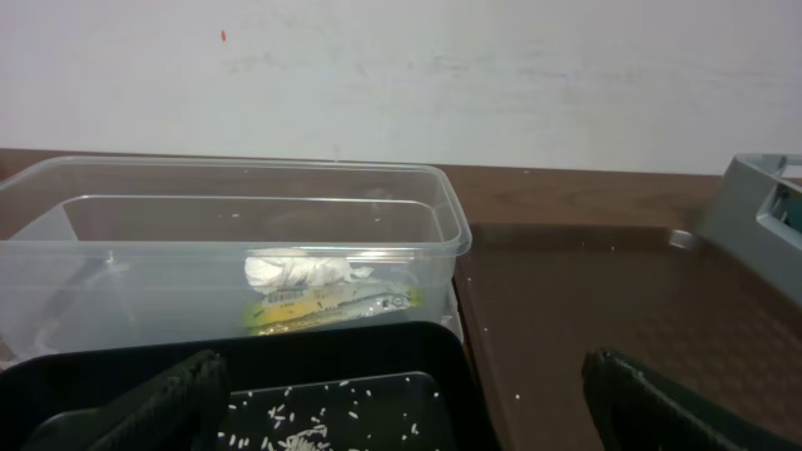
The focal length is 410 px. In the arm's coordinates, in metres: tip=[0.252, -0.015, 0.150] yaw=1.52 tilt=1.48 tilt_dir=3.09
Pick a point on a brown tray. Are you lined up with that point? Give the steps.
Brown tray: at (572, 290)
Where the gripper would land, going straight down: below the picture
Gap right in the picture ≈ 0.169 m
Gap up in the picture ≈ 0.231 m
Picture right, in the arm's axes = (cos(yaw), sin(yaw)) = (cos(1.52), sin(1.52)) = (0.051, 0.999)
Picture up, in the arm's axes = (-sin(yaw), cos(yaw)) = (-0.999, 0.051)
Move = gap right * picture right + gap up * picture up = 0.169 * (0.051, 0.999) + 0.231 * (-0.999, 0.051) = (-0.222, 0.181) m
Target = tip + move = (0.252, -0.015) + (-0.222, 0.181) = (0.030, 0.166) m
Length of the move = sqrt((-0.222)^2 + 0.181^2) = 0.286 m
Lined up (within 0.02 m)? 0.286 >= 0.02, so no
